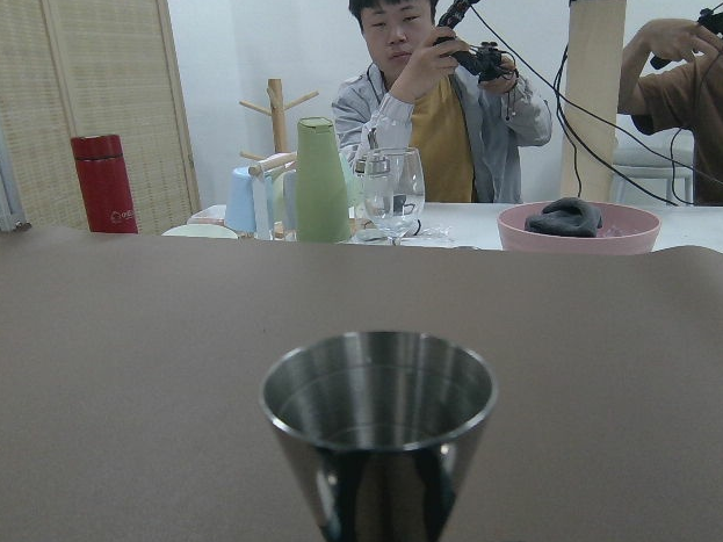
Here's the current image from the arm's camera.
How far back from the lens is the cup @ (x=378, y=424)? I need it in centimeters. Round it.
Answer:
Roughly 13 cm from the viewpoint.
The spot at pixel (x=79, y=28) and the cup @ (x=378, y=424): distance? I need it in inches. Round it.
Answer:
Estimated: 68 in.
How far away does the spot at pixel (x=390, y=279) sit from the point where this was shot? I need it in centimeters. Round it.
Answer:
Depth: 50 cm.
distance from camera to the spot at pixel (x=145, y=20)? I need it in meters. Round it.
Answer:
Close to 1.71 m.
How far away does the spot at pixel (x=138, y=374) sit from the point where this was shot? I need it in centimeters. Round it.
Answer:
Depth: 36 cm.
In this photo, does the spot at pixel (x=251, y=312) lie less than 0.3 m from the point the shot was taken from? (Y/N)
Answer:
N
